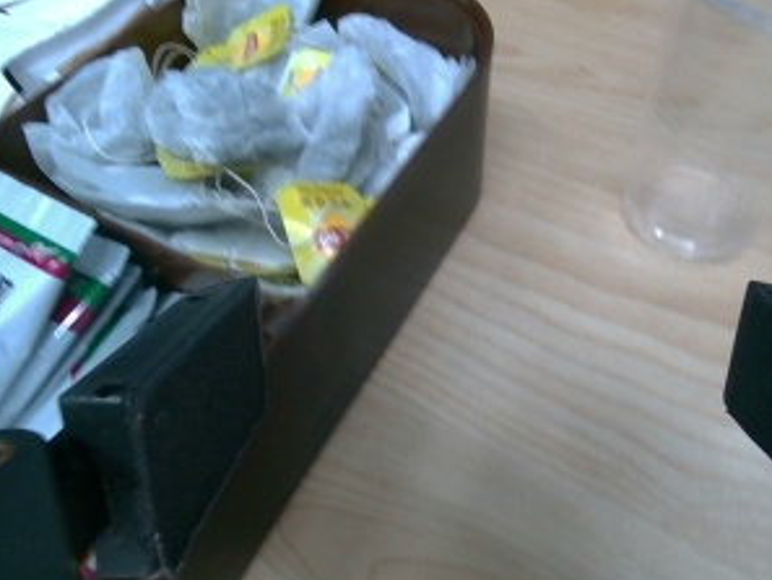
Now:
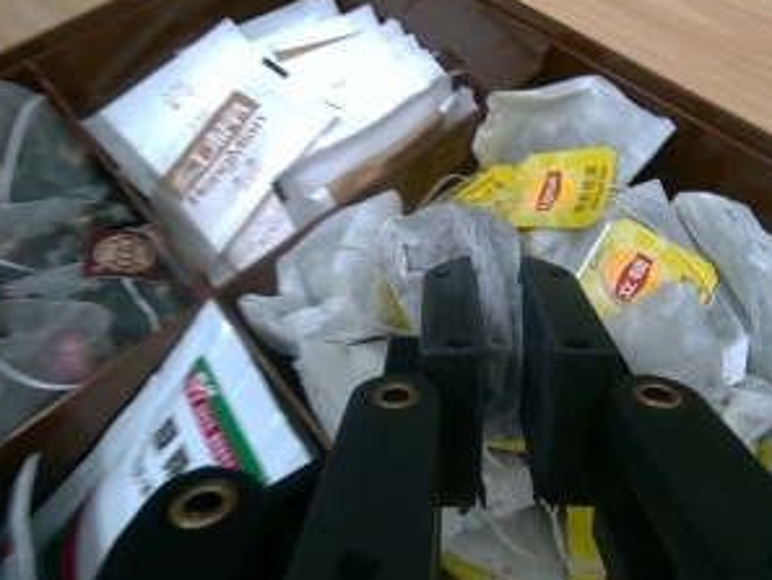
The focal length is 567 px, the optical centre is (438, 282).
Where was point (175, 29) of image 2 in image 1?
out of view
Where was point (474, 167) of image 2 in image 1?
[188, 43]
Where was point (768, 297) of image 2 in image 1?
[410, 72]
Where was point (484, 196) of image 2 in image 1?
[203, 66]
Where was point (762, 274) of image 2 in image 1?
[403, 58]
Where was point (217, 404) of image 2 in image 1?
out of view
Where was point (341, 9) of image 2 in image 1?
out of view
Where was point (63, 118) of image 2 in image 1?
out of view
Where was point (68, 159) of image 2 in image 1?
out of view
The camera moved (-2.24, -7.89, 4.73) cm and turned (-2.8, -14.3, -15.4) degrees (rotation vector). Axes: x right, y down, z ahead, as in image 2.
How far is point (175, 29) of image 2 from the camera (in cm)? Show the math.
Match in image 1: out of view, so can't triangulate
Depth ≈ 21.5 cm
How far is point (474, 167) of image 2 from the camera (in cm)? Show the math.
Match in image 1: (188, 43)
Lens distortion: small
Without the rotation = (188, 43) rotated by (2.8, 14.3, 15.4) degrees = (409, -12)
Disparity in y = -12 - 167 = -179 px
Pixels from centre = -12 - 282 = -294 px
Depth = (focal length × move down - pixels from centre × move ahead) / disparity = (567 × (-7.89) - (-294) × 4.73) / (-179) = (-4473.63 - (-1390.62)) / (-179) = -3083.01 / (-179) = 17.2 cm
